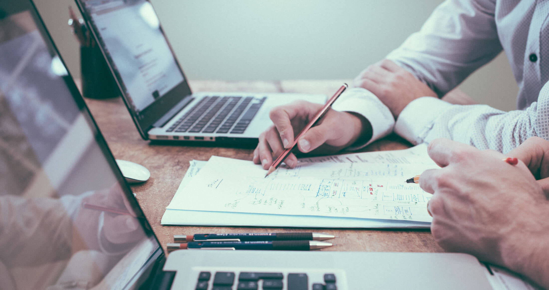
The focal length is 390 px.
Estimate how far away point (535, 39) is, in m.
0.504
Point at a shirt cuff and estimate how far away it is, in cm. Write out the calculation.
Position in the image: (368, 111)
Endpoints: (346, 91), (388, 134)
Span in pixels = sqrt((388 - 346)**2 + (134 - 91)**2) = 60 px
True span ~ 7.9 cm
Depth = focal length * true span / span in pixels = 390 * 7.9 / 60 = 51.4 cm
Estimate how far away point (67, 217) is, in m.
0.230
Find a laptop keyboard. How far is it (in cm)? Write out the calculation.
Position in the image: (218, 115)
Endpoints: (166, 130), (264, 102)
Span in pixels = sqrt((264 - 166)**2 + (130 - 102)**2) = 102 px
True span ~ 14.3 cm
Depth = focal length * true span / span in pixels = 390 * 14.3 / 102 = 54.7 cm
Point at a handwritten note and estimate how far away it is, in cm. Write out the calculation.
Position in the image: (307, 190)
Endpoints: (178, 194), (428, 194)
Span in pixels = 428 - 178 = 250 px
True span ~ 23.5 cm
Depth = focal length * true span / span in pixels = 390 * 23.5 / 250 = 36.7 cm
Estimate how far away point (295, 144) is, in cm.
41.9
